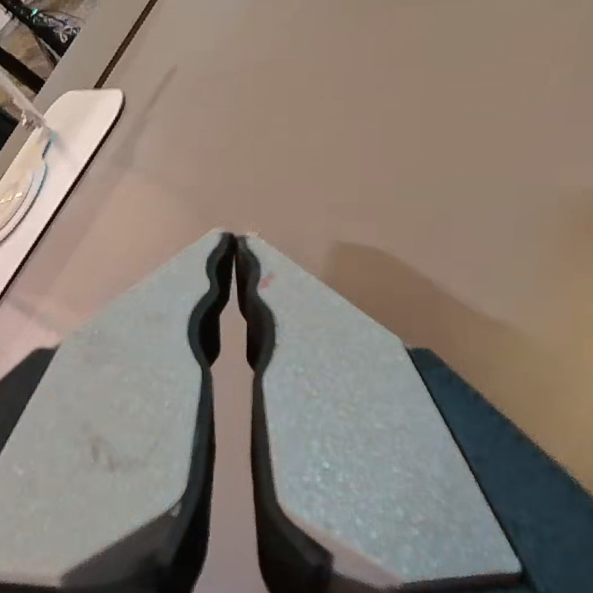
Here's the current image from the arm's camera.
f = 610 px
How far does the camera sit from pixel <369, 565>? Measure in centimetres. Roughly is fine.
7
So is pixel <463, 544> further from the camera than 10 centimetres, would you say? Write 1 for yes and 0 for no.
0
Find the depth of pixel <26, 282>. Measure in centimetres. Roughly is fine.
39
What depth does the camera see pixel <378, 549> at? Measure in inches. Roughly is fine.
3
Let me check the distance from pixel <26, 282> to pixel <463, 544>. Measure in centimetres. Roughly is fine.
38
